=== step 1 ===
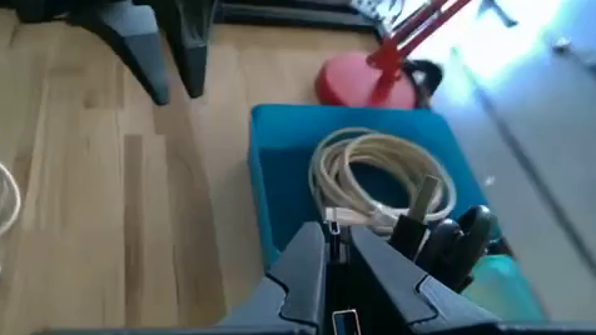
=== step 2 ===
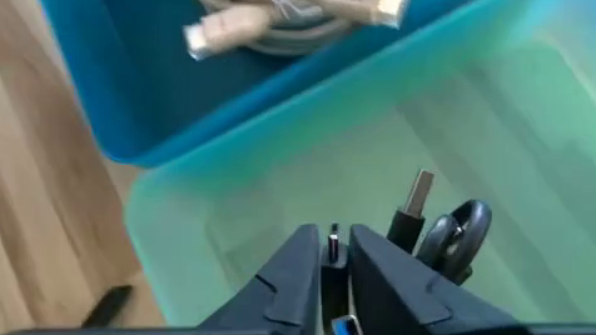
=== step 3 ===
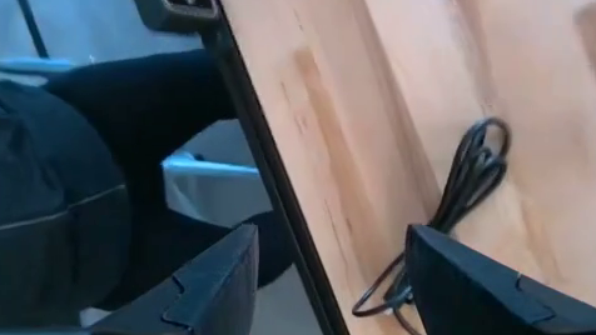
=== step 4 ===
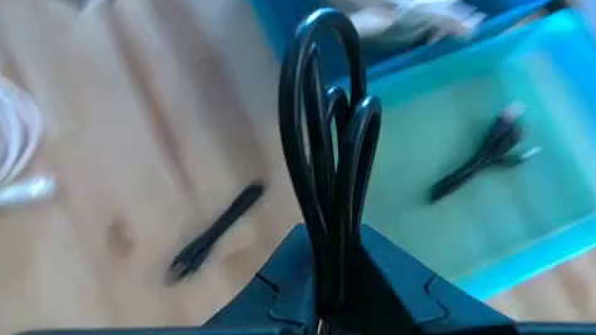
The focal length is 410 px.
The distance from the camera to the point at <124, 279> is 346 mm.
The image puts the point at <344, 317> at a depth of 92 mm.
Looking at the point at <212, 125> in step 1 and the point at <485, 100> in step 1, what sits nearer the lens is the point at <212, 125> in step 1.
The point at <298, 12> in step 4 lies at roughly 405 mm from the camera.
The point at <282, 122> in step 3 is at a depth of 283 mm.
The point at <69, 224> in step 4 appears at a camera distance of 353 mm.
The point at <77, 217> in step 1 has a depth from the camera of 388 mm.
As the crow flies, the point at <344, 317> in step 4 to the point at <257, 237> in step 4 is 272 mm.
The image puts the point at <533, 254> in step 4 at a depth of 362 mm.
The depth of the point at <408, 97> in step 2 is 240 mm.
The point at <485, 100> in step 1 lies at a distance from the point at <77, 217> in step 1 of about 2325 mm.
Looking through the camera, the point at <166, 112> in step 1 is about 496 mm away.
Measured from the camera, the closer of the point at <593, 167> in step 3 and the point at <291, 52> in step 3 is the point at <593, 167> in step 3.
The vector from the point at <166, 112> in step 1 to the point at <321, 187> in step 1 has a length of 214 mm.
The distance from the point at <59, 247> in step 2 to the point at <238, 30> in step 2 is 185 mm.
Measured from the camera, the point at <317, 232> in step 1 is 98 mm away.
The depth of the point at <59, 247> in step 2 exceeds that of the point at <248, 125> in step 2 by 79 mm.
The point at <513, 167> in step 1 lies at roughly 2003 mm from the camera.
